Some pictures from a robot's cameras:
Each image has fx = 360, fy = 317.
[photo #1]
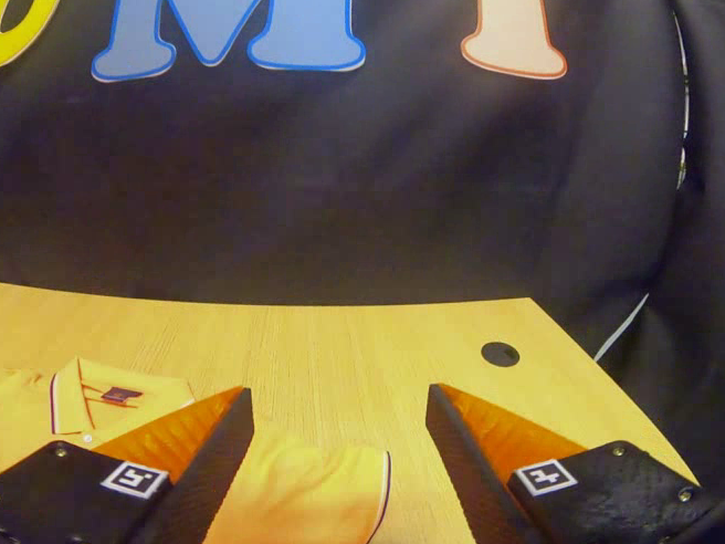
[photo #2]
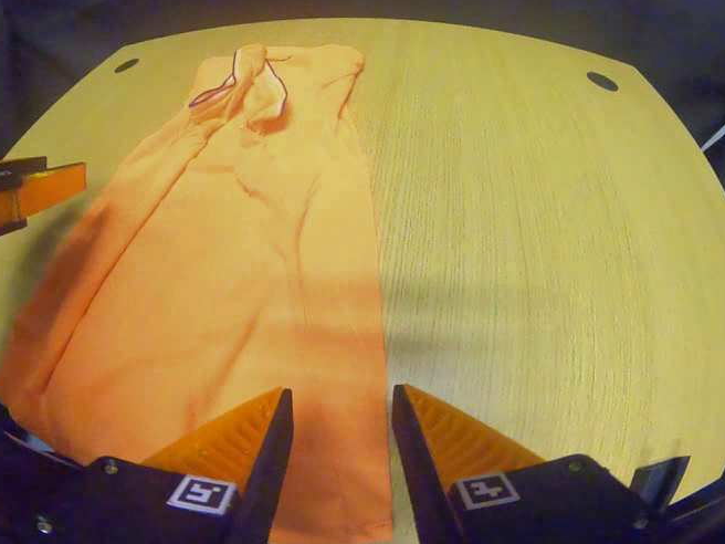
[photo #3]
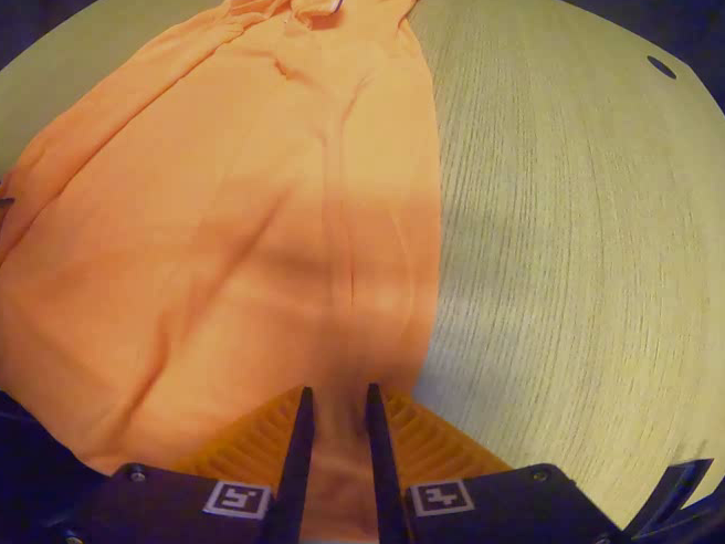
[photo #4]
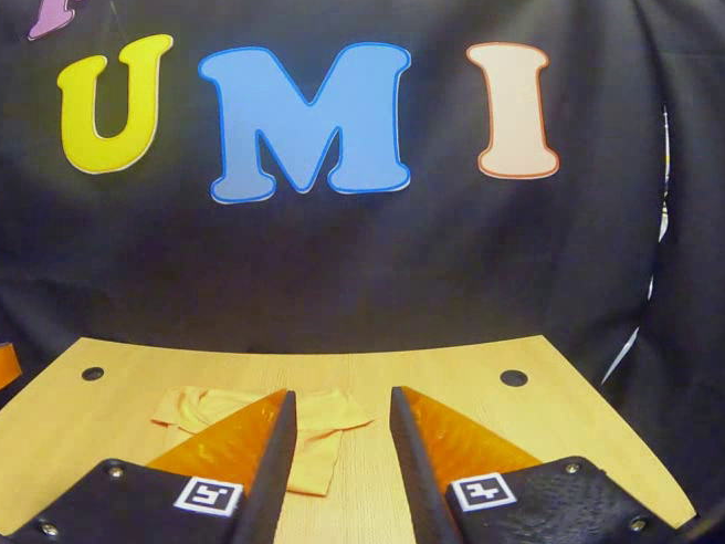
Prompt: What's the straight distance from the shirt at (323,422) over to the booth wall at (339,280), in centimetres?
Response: 28.9cm

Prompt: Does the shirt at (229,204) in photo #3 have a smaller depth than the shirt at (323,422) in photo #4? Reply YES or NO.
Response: YES

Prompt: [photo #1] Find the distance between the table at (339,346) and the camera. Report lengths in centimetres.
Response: 41.8cm

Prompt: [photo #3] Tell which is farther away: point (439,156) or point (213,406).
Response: point (439,156)

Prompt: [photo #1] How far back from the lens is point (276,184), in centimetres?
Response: 42.4cm

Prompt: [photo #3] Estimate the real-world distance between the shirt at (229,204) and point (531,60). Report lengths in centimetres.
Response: 28.3cm

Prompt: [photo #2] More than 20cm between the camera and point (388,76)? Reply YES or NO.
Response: YES

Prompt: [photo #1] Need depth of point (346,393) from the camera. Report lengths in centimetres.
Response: 34.6cm

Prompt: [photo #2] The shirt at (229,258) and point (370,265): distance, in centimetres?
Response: 9.7cm

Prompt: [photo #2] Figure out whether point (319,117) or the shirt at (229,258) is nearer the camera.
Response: the shirt at (229,258)

